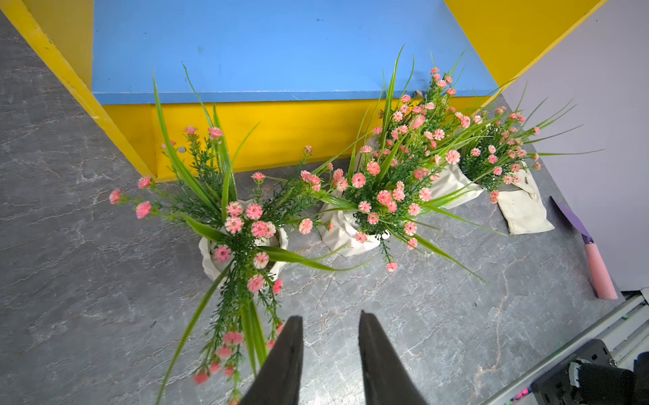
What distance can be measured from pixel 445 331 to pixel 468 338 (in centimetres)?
4.1

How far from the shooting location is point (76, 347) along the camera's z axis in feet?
0.732

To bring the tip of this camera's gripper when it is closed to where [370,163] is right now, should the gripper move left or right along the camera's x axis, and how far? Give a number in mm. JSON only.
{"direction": "right", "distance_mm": 34}

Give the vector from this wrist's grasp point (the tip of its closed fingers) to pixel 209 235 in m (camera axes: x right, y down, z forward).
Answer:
(-0.086, -0.026, 0.071)

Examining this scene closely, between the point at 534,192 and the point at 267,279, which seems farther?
the point at 534,192

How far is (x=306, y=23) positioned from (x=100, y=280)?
1.176 ft

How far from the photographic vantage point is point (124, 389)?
22.2 cm

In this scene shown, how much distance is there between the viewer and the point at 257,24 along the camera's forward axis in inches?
9.84

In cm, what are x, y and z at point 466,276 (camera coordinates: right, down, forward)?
(23.4, 12.1, 38.4)

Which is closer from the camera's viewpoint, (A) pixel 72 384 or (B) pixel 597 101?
(A) pixel 72 384

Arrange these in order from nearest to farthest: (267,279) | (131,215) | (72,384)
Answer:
1. (267,279)
2. (72,384)
3. (131,215)

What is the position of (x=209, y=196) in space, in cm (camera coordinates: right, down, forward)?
(-9.1, -0.2, 17.6)

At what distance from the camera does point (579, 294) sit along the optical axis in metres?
0.444

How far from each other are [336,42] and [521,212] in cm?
48.5

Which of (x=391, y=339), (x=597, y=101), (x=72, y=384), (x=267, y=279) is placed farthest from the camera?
(x=597, y=101)

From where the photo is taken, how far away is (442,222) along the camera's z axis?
0.412 metres

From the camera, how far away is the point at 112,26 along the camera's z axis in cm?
20.0

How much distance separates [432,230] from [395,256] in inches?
3.66

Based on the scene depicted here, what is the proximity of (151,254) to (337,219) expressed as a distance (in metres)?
0.223

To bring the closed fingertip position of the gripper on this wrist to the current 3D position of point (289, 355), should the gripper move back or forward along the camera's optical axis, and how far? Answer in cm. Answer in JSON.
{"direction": "back", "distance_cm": 2.5}

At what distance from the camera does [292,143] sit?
14.57 inches

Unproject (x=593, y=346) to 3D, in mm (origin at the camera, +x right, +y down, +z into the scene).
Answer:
(471, 244, 403)

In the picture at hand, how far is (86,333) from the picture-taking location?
0.228 meters

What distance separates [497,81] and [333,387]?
1.534 feet

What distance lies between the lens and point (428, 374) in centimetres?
30.8

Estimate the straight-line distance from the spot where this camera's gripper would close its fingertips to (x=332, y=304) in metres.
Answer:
0.226

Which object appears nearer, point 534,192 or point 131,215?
point 131,215
